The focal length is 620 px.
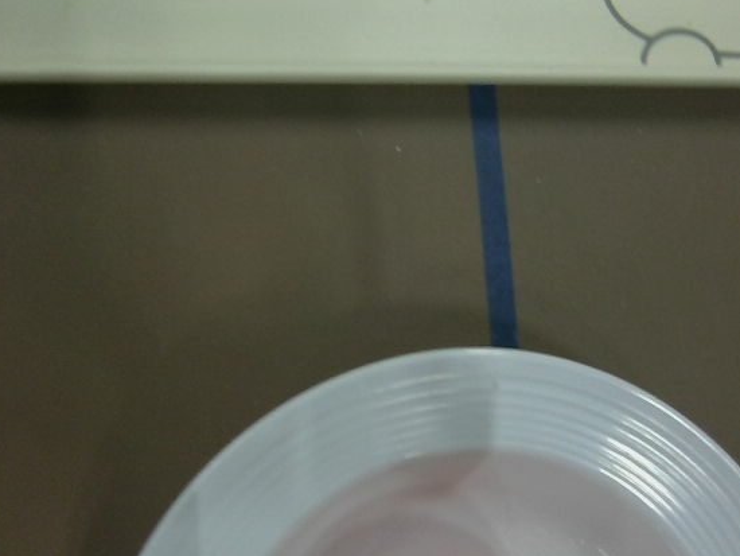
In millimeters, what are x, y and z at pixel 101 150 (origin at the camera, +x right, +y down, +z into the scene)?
(-85, -41, 202)

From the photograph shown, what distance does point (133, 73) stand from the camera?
20.3cm

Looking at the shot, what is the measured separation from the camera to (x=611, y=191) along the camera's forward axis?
0.213m

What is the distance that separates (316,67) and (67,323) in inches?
4.48

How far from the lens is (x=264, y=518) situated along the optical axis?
17.5 centimetres

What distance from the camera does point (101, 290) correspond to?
0.657 feet

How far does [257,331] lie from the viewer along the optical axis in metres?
0.203

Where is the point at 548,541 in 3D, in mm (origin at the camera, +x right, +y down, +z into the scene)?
(56, 83, 193)

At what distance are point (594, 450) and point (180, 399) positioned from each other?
0.419ft

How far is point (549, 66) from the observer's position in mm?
212

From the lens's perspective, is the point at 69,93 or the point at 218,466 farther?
the point at 69,93

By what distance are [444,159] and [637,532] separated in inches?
5.16

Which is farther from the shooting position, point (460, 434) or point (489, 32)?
point (489, 32)

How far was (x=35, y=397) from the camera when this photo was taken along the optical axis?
7.77 inches

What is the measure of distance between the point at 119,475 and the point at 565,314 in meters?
0.154

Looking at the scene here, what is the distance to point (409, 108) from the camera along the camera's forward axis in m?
0.209

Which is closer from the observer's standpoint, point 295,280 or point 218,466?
point 218,466

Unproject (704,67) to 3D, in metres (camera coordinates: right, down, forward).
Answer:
(0.118, -0.074, 0.216)

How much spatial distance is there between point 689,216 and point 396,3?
0.125 m

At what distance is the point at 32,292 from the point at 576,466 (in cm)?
17.5

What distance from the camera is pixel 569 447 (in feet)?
0.593
